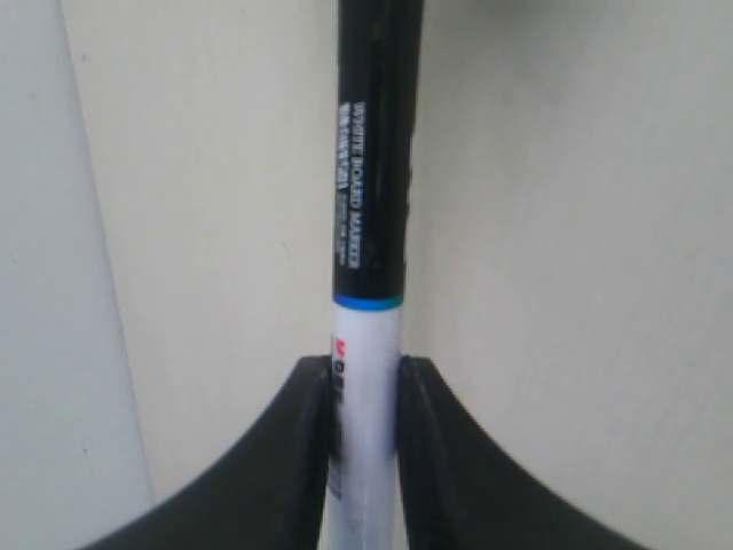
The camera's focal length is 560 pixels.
Would you say the marker near (370, 172) or the spot at pixel (267, 275) is farther from the camera?
1) the spot at pixel (267, 275) 2) the marker near (370, 172)
=> 1
I need to know: is the spot at pixel (205, 218) over 0.09 metres from the camera?
1) No 2) Yes
=> 2
Is it the spot at pixel (262, 287) or the spot at pixel (557, 206) that's closer to the camera?
1) the spot at pixel (262, 287) 2) the spot at pixel (557, 206)
=> 2
the spot at pixel (235, 163) vs the spot at pixel (569, 300), which is further away
1) the spot at pixel (235, 163) 2) the spot at pixel (569, 300)
=> 1
From the camera, how far is the spot at pixel (172, 525)?
1) 0.04 metres 2) 0.06 metres
=> 2
The spot at pixel (262, 287) to the marker near (370, 172), how far?
1) 0.26 metres 2) 0.12 metres
=> 2
